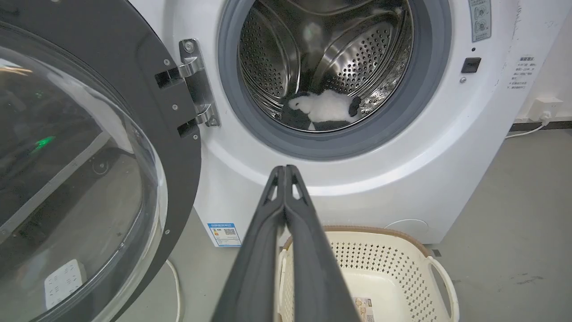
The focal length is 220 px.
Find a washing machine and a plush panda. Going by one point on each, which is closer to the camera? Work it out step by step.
Washing machine: pixel (149, 135), depth ≈ 27.8 cm
Plush panda: pixel (322, 112), depth ≈ 55.4 cm
Comparison: 27.8 < 55.4
Answer: washing machine
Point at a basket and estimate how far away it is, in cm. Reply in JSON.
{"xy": [386, 262], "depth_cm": 50.8}
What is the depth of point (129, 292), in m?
0.224
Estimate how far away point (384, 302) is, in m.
0.487
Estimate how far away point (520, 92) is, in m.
0.307
